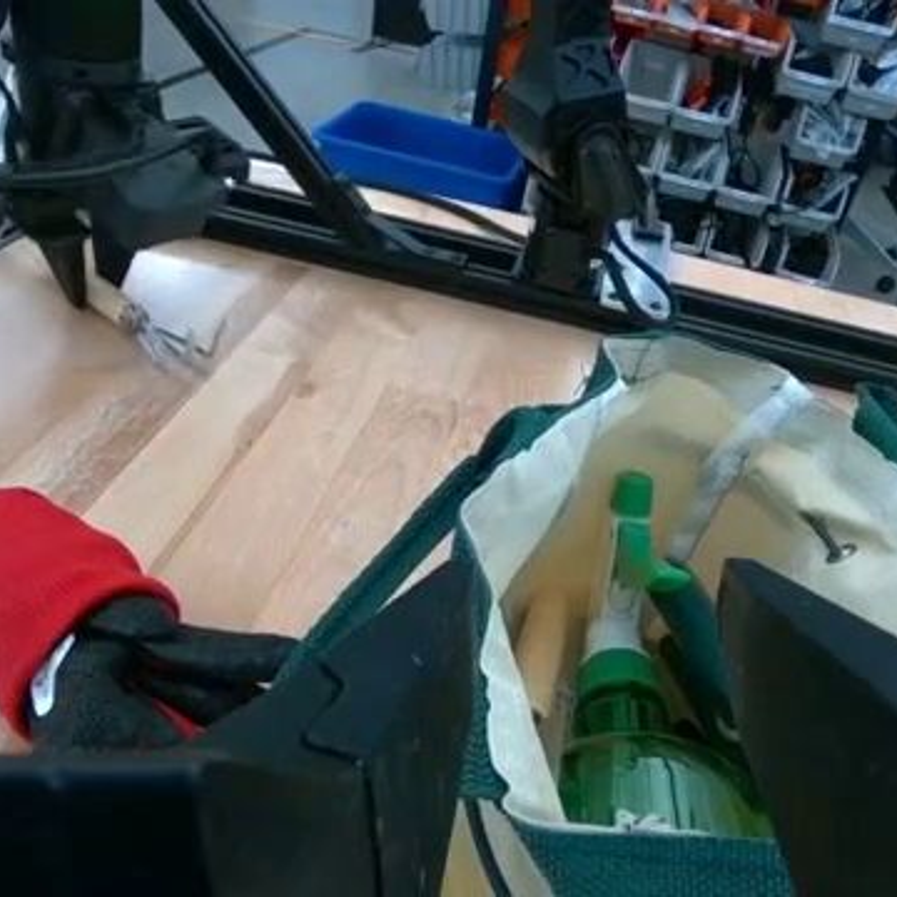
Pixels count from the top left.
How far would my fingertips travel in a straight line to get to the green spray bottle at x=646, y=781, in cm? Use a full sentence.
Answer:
The straight-line distance between the gripper tips and the green spray bottle at x=646, y=781 is 14.4 cm.
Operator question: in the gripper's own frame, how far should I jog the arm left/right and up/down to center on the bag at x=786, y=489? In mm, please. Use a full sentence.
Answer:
To center the bag at x=786, y=489 on the tool axis, the gripper moves 82 mm to the right and 52 mm down.
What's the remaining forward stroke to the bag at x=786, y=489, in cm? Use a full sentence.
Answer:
The along-axis distance from the fingertips to the bag at x=786, y=489 works out to 15.7 cm.
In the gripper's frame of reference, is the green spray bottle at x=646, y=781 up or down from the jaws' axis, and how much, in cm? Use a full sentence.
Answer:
In the gripper frame, the vertical correction needed to align with the green spray bottle at x=646, y=781 is 11.2 cm down.
